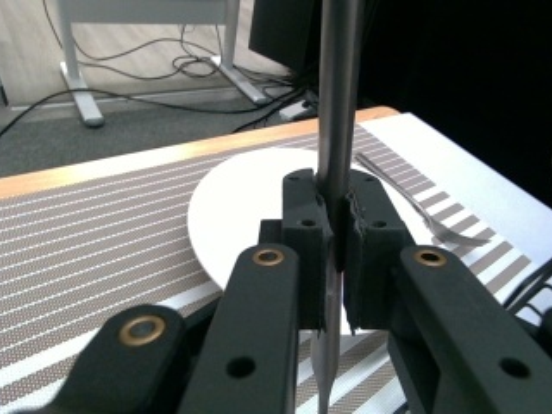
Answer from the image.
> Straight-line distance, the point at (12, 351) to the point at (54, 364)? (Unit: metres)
0.027 metres
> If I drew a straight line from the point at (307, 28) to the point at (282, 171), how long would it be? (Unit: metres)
1.603 metres
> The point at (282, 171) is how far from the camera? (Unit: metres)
0.375 metres
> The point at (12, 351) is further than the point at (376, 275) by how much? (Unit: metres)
0.156 metres
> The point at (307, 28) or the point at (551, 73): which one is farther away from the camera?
the point at (307, 28)
